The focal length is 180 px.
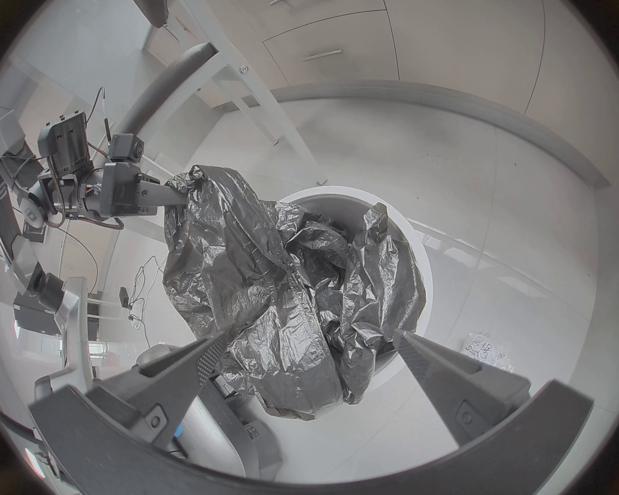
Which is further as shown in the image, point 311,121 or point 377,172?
point 311,121

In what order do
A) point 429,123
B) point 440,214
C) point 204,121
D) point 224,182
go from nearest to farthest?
point 224,182 < point 440,214 < point 429,123 < point 204,121

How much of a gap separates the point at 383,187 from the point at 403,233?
32.8 centimetres

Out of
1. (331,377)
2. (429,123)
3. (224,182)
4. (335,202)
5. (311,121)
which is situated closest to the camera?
(331,377)

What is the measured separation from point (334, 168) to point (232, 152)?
610 millimetres

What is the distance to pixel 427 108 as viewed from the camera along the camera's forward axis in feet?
1.42

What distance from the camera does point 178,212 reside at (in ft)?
0.54

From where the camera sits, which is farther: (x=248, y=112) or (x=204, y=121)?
(x=204, y=121)

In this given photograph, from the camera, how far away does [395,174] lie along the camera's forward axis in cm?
42.5

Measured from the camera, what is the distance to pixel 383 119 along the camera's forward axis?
49.0cm

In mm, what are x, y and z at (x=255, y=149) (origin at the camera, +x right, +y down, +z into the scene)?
(-239, -440, 709)

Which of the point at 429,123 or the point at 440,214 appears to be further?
the point at 429,123

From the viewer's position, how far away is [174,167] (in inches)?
39.21

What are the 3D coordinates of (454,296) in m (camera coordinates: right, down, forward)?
(0.308, 0.103, 0.301)

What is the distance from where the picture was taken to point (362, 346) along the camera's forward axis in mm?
97

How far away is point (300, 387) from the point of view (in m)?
0.10

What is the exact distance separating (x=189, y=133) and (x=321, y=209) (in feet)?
4.52

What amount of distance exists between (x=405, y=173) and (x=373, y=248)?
1.322 ft

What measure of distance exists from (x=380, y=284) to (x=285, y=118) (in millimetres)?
356

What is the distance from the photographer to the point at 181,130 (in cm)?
91.1

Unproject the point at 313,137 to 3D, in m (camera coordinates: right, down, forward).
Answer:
(0.015, -0.407, 0.587)

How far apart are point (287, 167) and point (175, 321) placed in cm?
83.2

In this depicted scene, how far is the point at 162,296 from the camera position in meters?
0.74
